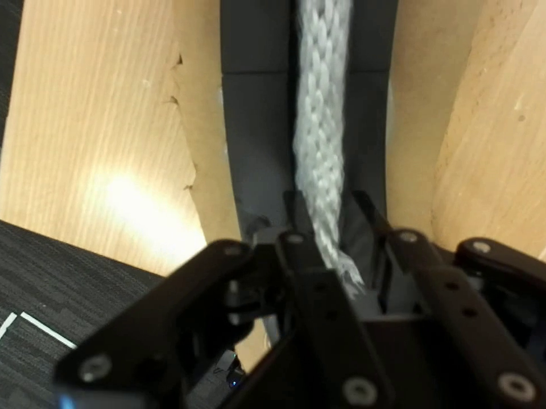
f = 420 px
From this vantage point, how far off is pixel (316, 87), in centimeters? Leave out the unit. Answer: 15.5
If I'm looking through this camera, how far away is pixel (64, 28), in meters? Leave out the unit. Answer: 0.226
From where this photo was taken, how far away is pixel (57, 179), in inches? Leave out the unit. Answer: 10.1
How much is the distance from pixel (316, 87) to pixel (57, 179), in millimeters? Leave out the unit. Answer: 183
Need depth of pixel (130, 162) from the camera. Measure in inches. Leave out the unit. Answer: 9.9
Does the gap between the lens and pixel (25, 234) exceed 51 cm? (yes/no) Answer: yes
